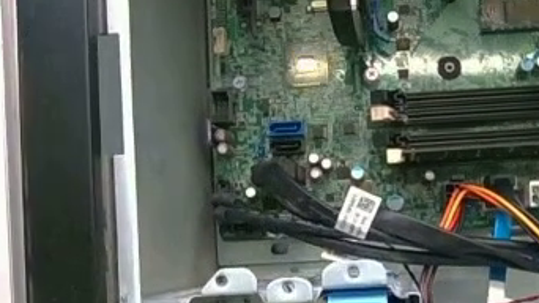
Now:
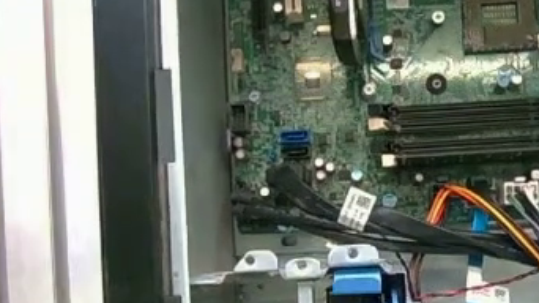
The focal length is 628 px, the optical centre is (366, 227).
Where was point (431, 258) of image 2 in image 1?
[444, 270]
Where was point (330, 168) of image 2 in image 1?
[326, 164]
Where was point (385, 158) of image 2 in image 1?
[390, 153]
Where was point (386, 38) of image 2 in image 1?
[392, 15]
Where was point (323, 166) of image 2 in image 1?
[319, 163]
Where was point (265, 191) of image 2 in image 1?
[251, 192]
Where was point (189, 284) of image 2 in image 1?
out of view
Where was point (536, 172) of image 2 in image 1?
out of view
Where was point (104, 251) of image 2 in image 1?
[29, 270]
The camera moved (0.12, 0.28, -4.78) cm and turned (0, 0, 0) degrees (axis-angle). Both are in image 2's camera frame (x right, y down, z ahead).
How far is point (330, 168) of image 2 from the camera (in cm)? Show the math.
In image 1: (326, 164)
Lens distortion: small
Corrected for the turn = (326, 164) rotated by (0, 0, 0) degrees = (326, 164)
Parallax in x = 326 - 330 = -4 px, too small to triangulate
Depth ≈ 34.7 cm
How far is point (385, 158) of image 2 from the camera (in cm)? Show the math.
In image 1: (390, 153)
Lens distortion: small
Corrected for the turn = (390, 153) rotated by (0, 0, 0) degrees = (390, 153)
Parallax in x = 390 - 385 = 5 px, too small to triangulate
Depth ≈ 33.4 cm
